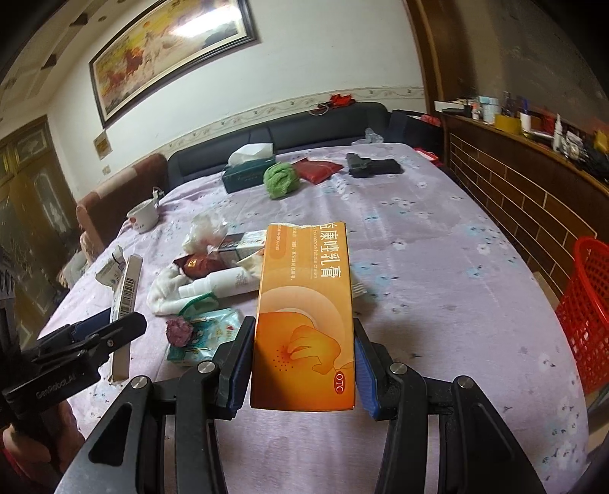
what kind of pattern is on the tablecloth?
small scattered flowers
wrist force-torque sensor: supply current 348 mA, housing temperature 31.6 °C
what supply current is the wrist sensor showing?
the wrist sensor's supply current is 348 mA.
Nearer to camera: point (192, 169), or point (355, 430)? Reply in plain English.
Should be point (355, 430).
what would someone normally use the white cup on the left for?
drinking hot drinks
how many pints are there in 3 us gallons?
there are 24 us pints in 3 us gallons.
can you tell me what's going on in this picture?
a black gripper is holding up an orange medicine box in front of a cloth-covered table scattered with packets, tissues and other small items, in a room with a big framed painting on the wall.
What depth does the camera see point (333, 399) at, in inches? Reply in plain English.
Looks like 3.4 in.
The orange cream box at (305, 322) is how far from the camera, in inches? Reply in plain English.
That's 4.1 in.
